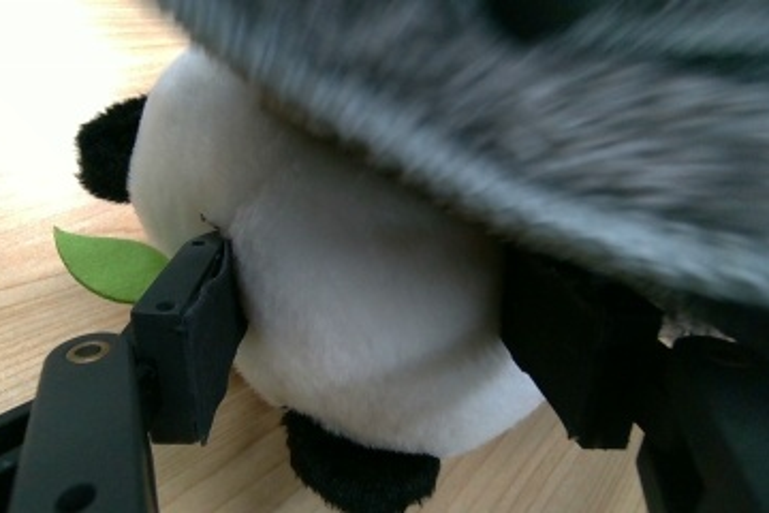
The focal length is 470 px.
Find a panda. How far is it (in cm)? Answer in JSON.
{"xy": [340, 321], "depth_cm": 8.7}
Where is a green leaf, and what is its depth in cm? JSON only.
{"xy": [112, 261], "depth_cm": 16.8}
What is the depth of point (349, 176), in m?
0.08
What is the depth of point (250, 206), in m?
0.09
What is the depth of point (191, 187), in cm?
9.8
